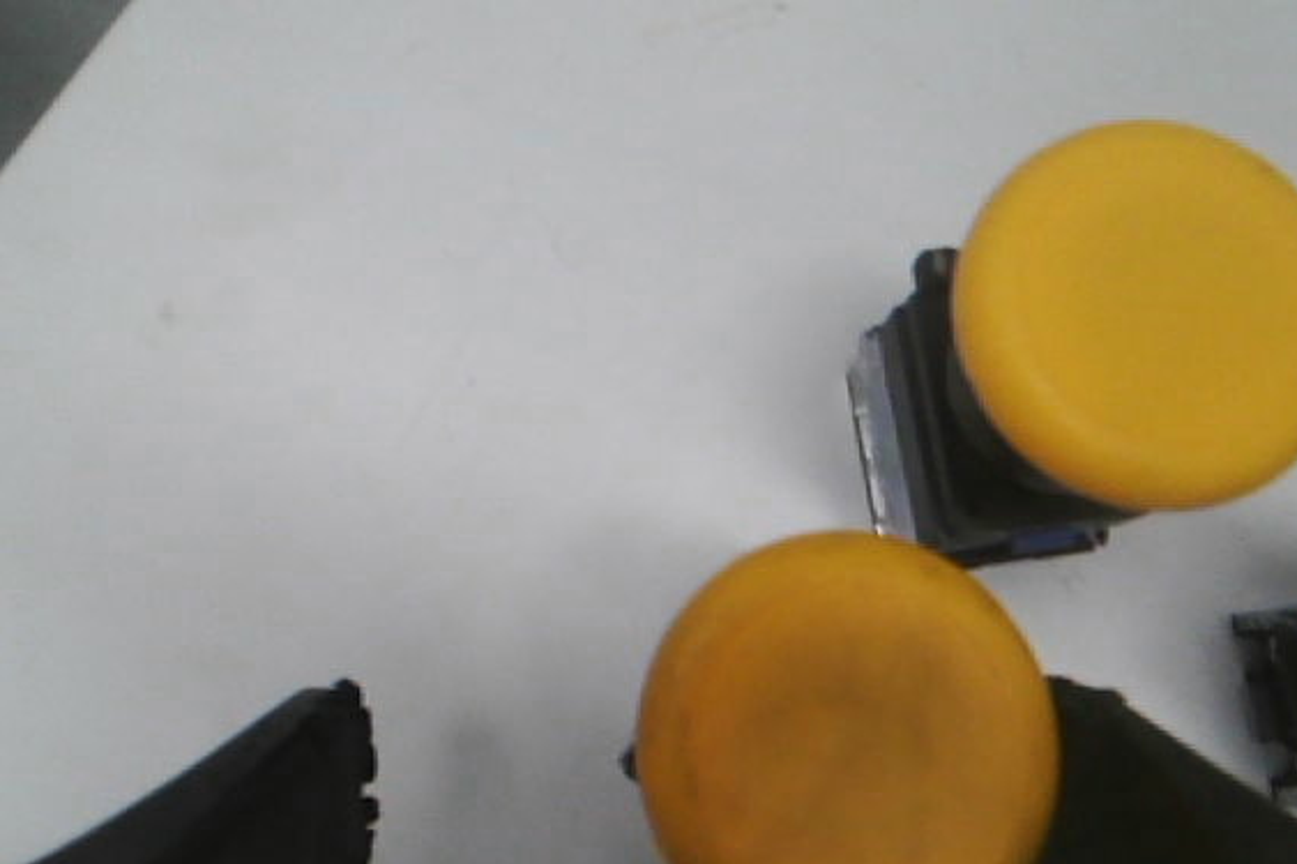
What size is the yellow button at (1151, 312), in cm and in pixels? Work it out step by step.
Physical size ≈ 3.9 cm
Edge pixels: (1012, 173), (1295, 457)
Size in the image = √((1295 - 1012)² + (457 - 173)²) = 401 px
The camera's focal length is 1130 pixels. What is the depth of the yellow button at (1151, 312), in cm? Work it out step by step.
Distance from the camera = focal length · physical size / size in the image = 1130 · 3.9 / 401 = 11.0 cm
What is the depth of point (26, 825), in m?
0.168
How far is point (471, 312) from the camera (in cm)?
18.5
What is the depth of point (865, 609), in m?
0.102
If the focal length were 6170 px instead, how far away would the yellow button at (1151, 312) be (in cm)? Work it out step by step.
Distance from the camera = focal length · physical size / size in the image = 6170 · 3.9 / 401 = 60.0 cm
